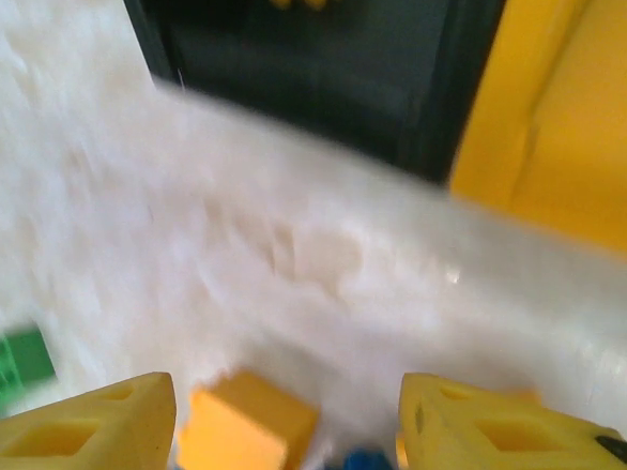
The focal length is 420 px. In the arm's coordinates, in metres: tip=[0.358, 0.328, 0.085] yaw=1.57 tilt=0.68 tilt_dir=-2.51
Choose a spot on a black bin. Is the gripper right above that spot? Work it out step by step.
Black bin: pixel (306, 70)
Where the gripper would land: (368, 342)
Offset right in the image ~ -0.005 m
Offset up in the image ~ 0.087 m
Image right, in the arm's axes = (cos(yaw), sin(yaw)) = (cos(1.57), sin(1.57)) = (0.001, 1.000)
Image up, in the arm's axes = (-sin(yaw), cos(yaw)) = (-1.000, 0.001)
Move = offset right * image right + offset up * image up = -0.005 * (0.001, 1.000) + 0.087 * (-1.000, 0.001) = (-0.087, -0.005) m
New position = tip + move = (0.358, 0.328) + (-0.087, -0.005) = (0.271, 0.323) m
Distance to move = sqrt((-0.087)**2 + (-0.005)**2) = 0.087 m
Lined up (within 0.02 m)? 0.087 >= 0.02, so no
